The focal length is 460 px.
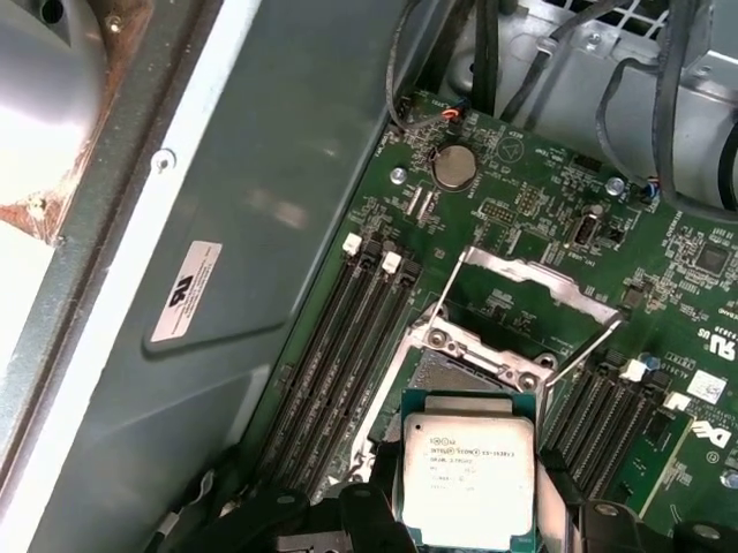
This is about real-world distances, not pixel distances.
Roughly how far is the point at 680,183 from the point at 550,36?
0.096 metres

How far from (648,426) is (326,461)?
0.492 feet

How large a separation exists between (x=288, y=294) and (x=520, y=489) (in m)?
0.125

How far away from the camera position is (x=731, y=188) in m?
0.203

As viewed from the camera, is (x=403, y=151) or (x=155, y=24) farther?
(x=403, y=151)

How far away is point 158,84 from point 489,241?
6.60 inches

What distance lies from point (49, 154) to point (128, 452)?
0.211 metres

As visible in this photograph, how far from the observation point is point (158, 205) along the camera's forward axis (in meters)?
0.085

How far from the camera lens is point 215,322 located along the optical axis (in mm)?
151

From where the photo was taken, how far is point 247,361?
0.651 ft

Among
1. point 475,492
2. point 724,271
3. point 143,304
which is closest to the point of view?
point 143,304

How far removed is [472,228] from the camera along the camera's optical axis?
0.220 m

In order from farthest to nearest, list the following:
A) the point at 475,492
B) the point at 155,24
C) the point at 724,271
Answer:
the point at 724,271, the point at 475,492, the point at 155,24

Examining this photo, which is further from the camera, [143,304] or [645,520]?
[645,520]

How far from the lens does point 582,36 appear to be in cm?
22.2

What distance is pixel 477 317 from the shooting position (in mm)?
219

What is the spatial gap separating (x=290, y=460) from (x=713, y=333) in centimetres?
20.9

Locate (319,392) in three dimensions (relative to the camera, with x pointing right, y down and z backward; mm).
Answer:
(-24, 54, -232)

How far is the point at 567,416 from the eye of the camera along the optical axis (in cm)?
20.8

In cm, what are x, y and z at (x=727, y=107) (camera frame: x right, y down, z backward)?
(16.8, -8.3, -21.0)

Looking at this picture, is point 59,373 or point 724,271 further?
point 724,271

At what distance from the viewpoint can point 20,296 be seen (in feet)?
0.950

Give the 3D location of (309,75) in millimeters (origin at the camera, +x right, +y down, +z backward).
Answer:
(-17, -63, -137)
